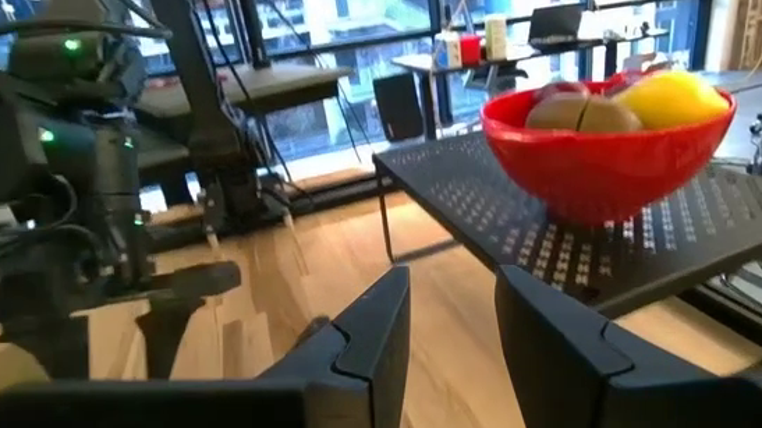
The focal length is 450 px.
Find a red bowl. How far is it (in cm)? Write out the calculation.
Location: (598, 174)
Opposite edges: (498, 158), (711, 156)
Size in the image = √((711 − 498)² + (158 − 156)²) = 213 px
Real size ≈ 11.8 cm
Distance from the camera = focal length × real size ÷ size in the image = 450 × 11.8 ÷ 213 = 24.9 cm
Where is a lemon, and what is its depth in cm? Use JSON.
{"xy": [673, 99], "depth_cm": 25.2}
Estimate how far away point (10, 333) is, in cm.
30.6
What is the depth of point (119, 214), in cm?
32.2
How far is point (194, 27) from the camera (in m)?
0.54
